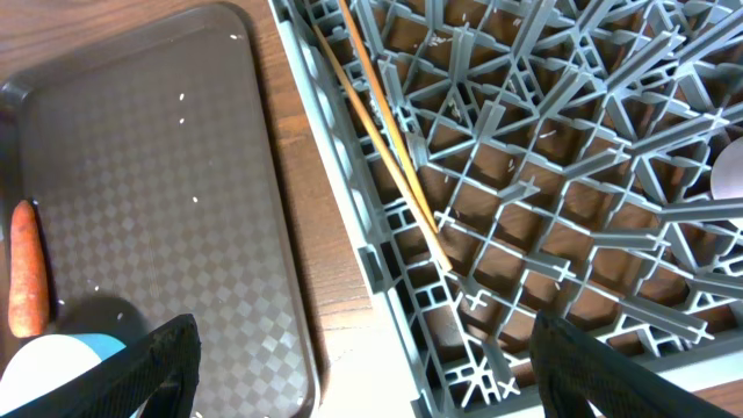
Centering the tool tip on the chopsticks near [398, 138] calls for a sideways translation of 2.4 cm to the right.
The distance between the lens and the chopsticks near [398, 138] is 31.0 cm.
